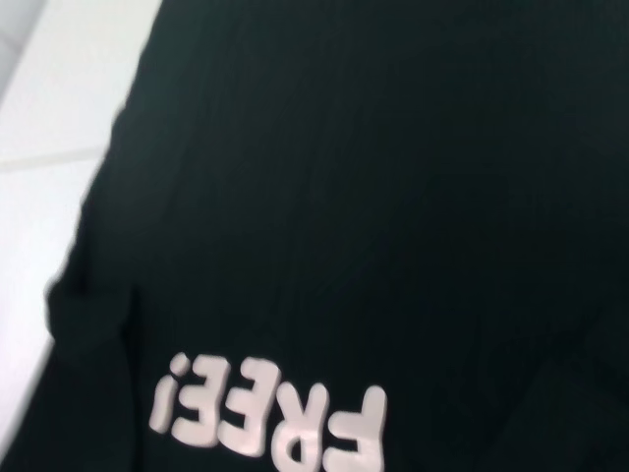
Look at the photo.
distant one of point (558, 149), the shirt seen at (373, 197)	the shirt seen at (373, 197)
measured distance the shirt seen at (373, 197) to point (123, 288)	8.9 inches
point (123, 288) camera distance	18.7 inches
